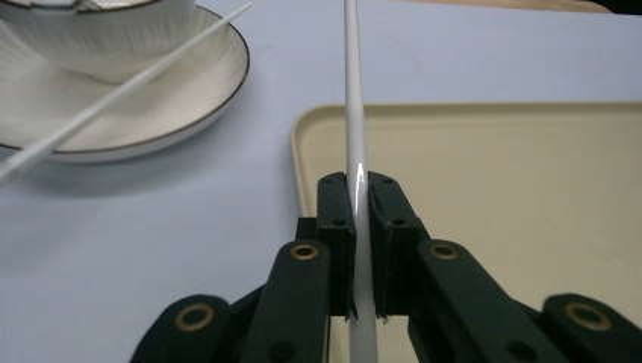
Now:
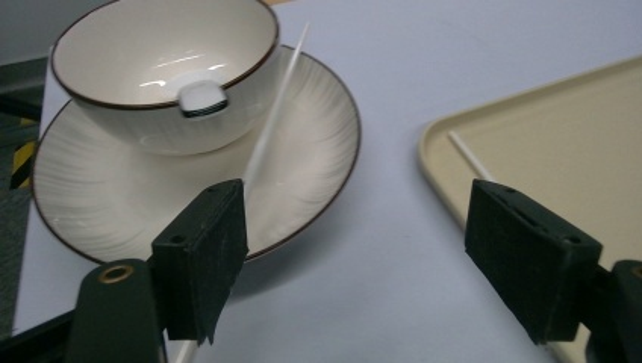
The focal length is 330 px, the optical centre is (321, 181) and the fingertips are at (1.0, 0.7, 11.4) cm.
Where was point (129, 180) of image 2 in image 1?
[34, 87]
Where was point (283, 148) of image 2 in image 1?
[179, 97]
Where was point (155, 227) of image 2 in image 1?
[36, 126]
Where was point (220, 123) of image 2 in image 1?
[100, 42]
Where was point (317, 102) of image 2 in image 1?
[228, 67]
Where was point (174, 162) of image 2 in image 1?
[81, 83]
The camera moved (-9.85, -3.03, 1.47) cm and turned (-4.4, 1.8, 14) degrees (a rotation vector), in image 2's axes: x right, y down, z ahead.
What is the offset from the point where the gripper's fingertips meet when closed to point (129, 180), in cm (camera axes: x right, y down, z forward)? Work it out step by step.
In image 1: (34, 87)
Lens distortion: small
Without the rotation = (34, 87) rotated by (4.4, -1.8, -14) degrees = (-8, 134)
Shift in x = -8 - 129 = -137 px
Pixels from centre = -8 - 321 = -329 px
Depth = (focal length · move right - pixels from centre · move ahead) / shift = (330 · (-9.85) - (-329) · 1.47) / (-137) = (-3250.5 - (-483.63)) / (-137) = -2766.87 / (-137) = 20.2 cm
Right of the camera ≈ -11.9 cm
Down from the camera ≈ -0.1 cm
Offset = (right, down, depth) - fingertips = (-11.9, -0.1, 20.2) - (1.0, 0.7, 11.4) = (-12.9, -0.8, 8.8) cm
Is that point where the fingertips would close? no
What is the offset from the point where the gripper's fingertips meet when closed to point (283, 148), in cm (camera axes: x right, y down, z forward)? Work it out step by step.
In image 1: (179, 97)
Lens distortion: small
Without the rotation = (179, 97) rotated by (4.4, -1.8, -14) degrees = (144, 108)
Shift in x = 144 - 283 = -139 px
Pixels from centre = 144 - 321 = -177 px
Depth = (focal length · move right - pixels from centre · move ahead) / shift = (330 · (-9.85) - (-177) · 1.47) / (-139) = (-3250.5 - (-260.19)) / (-139) = -2990.31 / (-139) = 21.5 cm
Right of the camera = (x - centre x) · depth / focal length = (283 - 321) · 21.5 / 330 = -2.5 cm
Down from the camera = (y - centre y) · depth / focal length = (148 - 181) · 21.5 / 330 = -2.1 cm
Offset = (right, down, depth) - fingertips = (-2.5, -2.1, 21.5) - (1.0, 0.7, 11.4) = (-3.5, -2.8, 10.1) cm
Is that point where the fingertips would close? no
